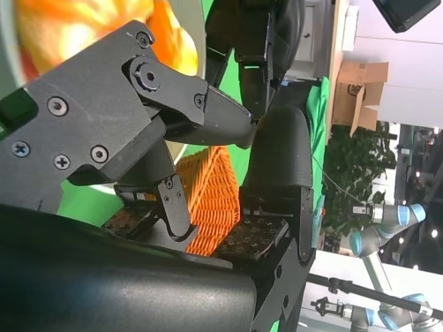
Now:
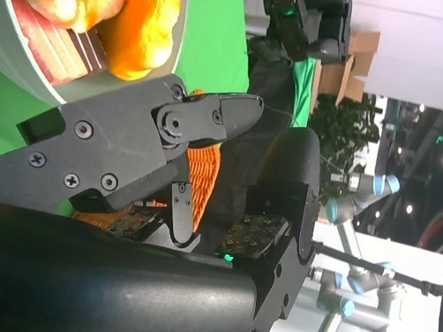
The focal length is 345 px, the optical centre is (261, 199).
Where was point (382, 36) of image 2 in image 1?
[391, 66]
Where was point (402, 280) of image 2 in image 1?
[442, 317]
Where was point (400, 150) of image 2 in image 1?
[418, 174]
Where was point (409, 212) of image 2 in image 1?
[434, 237]
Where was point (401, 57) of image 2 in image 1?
[411, 84]
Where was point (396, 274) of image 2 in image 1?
[434, 311]
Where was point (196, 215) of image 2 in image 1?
hidden
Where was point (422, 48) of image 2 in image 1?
[432, 73]
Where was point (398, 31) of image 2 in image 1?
[406, 59]
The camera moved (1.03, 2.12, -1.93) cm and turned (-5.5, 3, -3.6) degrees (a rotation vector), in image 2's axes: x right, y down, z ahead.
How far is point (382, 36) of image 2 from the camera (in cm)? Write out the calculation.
In image 1: (391, 66)
Lens distortion: small
With the camera's turn undone = (391, 66) rotated by (5.5, -3, 3.6) degrees = (385, 38)
Disparity in x = 385 - 382 = 3 px, too small to triangulate
Depth: about 225.0 cm
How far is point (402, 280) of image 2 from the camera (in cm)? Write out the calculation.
In image 1: (442, 317)
Lens distortion: small
With the camera's turn undone = (442, 317) rotated by (5.5, -3, 3.6) degrees = (409, 289)
Disparity in y = 289 - 280 = 9 px, too small to triangulate
Depth: about 95.4 cm
